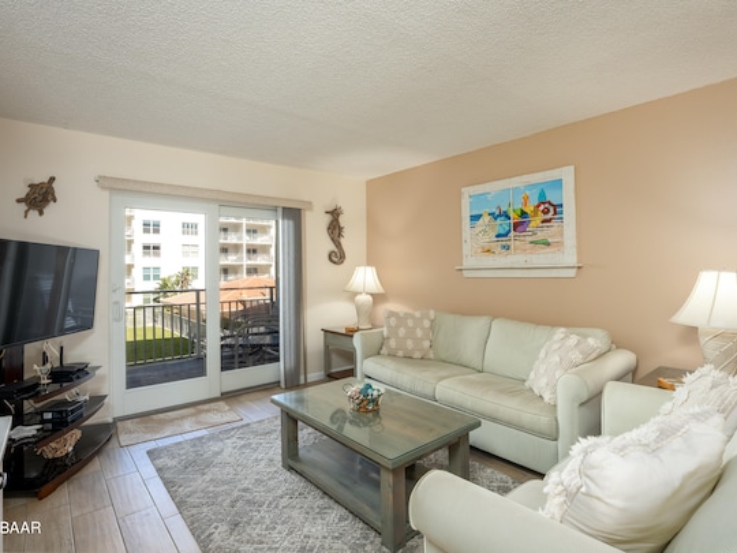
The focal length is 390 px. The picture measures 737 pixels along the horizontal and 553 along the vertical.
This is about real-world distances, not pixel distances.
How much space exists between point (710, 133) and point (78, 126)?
14.6ft

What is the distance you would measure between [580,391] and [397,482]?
1.16 metres

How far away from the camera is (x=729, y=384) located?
1.40 meters

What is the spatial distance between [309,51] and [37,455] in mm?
2991

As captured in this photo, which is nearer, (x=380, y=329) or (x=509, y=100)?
(x=509, y=100)

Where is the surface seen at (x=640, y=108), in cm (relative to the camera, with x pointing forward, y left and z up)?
(268, -189, 117)

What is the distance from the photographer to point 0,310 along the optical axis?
223 cm

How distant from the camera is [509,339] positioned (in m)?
3.08

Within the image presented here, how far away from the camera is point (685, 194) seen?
98.9 inches

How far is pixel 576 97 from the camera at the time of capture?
2572 mm

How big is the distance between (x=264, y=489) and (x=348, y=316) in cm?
271

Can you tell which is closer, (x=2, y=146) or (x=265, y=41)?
(x=265, y=41)

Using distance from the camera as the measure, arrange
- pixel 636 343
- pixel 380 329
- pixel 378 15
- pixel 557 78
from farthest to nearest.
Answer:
pixel 380 329, pixel 636 343, pixel 557 78, pixel 378 15

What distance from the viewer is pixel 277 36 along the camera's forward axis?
1.88m

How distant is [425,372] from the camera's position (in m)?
3.11

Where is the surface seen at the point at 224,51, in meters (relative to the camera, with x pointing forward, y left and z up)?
(2.01, 0.74, 1.16)

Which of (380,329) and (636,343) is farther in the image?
(380,329)

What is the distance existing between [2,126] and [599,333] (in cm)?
455

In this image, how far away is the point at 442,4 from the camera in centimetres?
167

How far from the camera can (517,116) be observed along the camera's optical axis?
2.89 meters

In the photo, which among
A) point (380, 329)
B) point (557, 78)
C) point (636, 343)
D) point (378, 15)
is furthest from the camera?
point (380, 329)

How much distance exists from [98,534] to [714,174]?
3.98 m

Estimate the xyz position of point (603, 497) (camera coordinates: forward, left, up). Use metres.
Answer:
(0.87, -0.53, -0.50)
